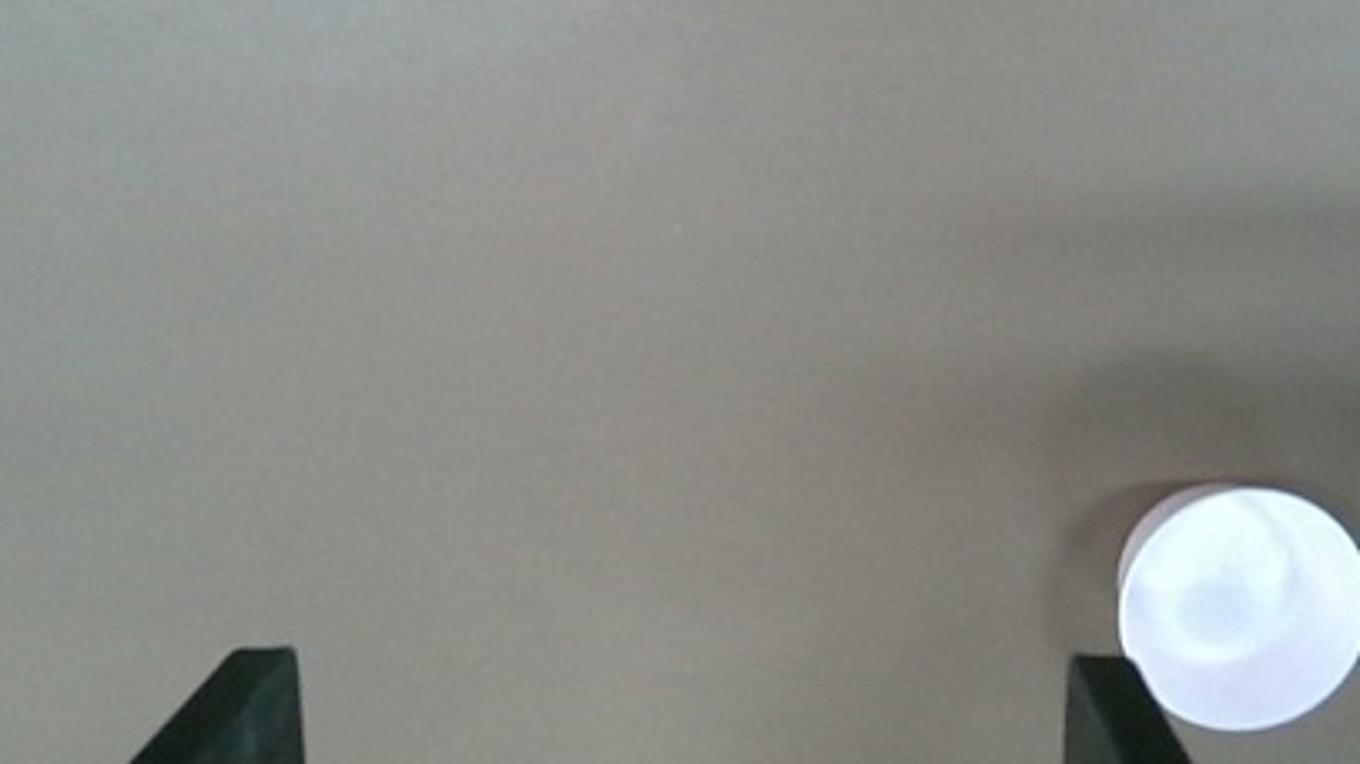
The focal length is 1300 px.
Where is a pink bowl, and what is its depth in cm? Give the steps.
Position in the image: (1244, 604)
Edges: (1244, 487), (1244, 732)
Size in the image = 732 - 487 = 245 px
Real size ~ 11.8 cm
Depth = focal length * real size / size in the image = 1300 * 11.8 / 245 = 62.6 cm
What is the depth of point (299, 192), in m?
0.614
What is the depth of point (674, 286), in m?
0.622
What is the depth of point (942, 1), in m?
0.602
